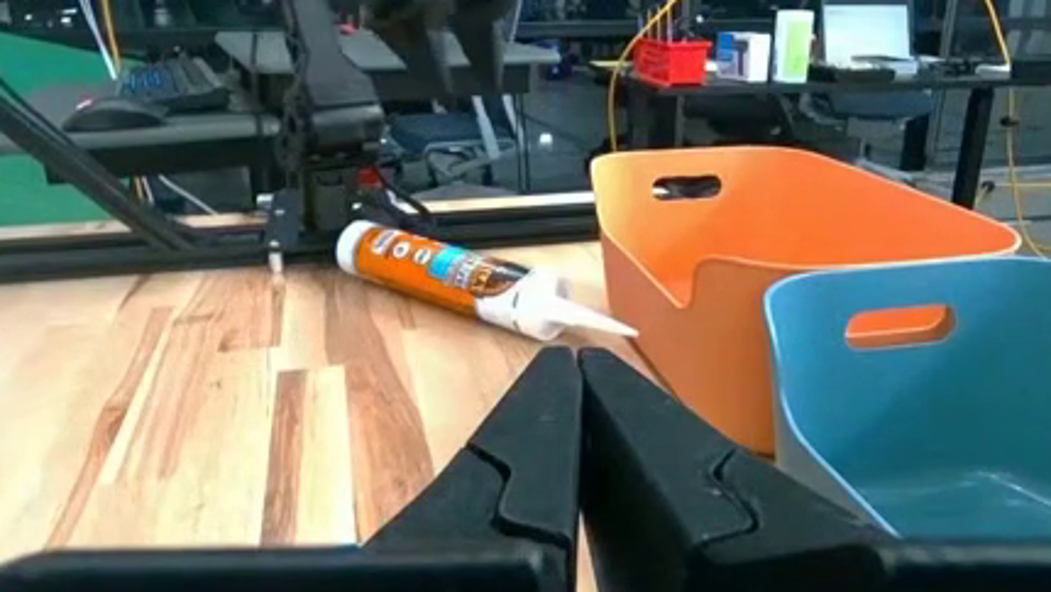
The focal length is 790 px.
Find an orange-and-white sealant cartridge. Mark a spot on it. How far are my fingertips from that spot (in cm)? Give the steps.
Where the fingertips would meet: pixel (587, 378), depth ~ 10.9 cm
Orange-and-white sealant cartridge: pixel (443, 275), depth ~ 62.6 cm
Ahead = object depth - fingertip depth = 62.6 - 10.9 = 51.7 cm
Right of the fingertips ~ -6.4 cm
Down from the fingertips ~ 0.6 cm
Distance = sqrt(ahead**2 + right**2 + down**2) = sqrt(51.7**2 + (-6.4)**2 + 0.6**2) = 52.1 cm
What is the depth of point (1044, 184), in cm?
407.1
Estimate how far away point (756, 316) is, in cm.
40.4
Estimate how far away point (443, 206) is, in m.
0.85
